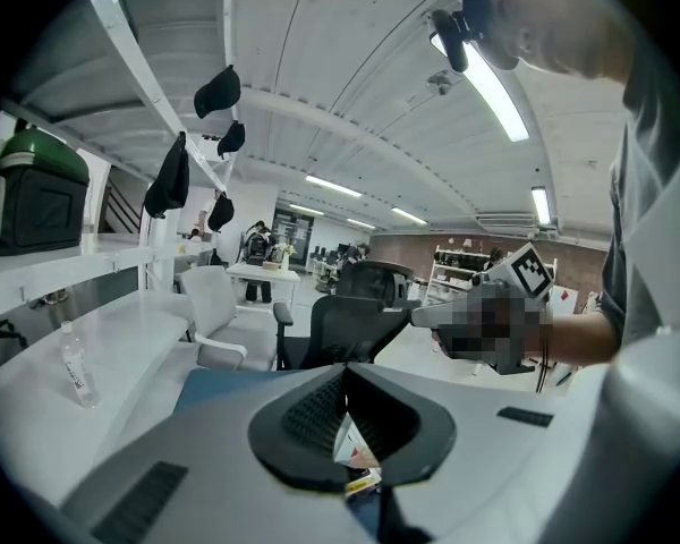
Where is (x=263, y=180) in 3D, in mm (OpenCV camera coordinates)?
(-2012, -2414, 3990)

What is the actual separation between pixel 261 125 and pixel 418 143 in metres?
2.381

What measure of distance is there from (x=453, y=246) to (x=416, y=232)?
1200 mm

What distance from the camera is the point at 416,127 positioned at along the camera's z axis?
165.7cm

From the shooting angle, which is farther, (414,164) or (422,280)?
(422,280)

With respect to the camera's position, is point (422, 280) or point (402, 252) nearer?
point (422, 280)

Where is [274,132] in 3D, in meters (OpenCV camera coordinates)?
(-1.058, -2.286, 2.236)

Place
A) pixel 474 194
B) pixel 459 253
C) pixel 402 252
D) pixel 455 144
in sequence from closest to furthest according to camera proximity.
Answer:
pixel 455 144
pixel 474 194
pixel 459 253
pixel 402 252

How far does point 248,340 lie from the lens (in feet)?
3.383

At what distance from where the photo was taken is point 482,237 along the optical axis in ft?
11.324

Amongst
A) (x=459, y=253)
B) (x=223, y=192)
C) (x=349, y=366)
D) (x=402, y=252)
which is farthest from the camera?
(x=402, y=252)

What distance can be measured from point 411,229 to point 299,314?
401.5 centimetres

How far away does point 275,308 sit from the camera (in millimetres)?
925

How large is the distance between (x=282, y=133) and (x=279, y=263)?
7.059 ft

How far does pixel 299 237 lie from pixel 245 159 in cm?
236.9

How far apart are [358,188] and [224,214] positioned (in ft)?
12.009

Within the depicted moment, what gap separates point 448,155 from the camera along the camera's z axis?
196.5cm

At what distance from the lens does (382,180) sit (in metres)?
3.307

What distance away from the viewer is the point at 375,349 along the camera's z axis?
2.783 ft

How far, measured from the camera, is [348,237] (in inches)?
194.07

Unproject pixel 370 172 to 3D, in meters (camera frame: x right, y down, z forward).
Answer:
(0.601, -1.997, 3.135)

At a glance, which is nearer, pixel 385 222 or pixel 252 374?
pixel 252 374

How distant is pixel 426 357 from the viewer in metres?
2.061
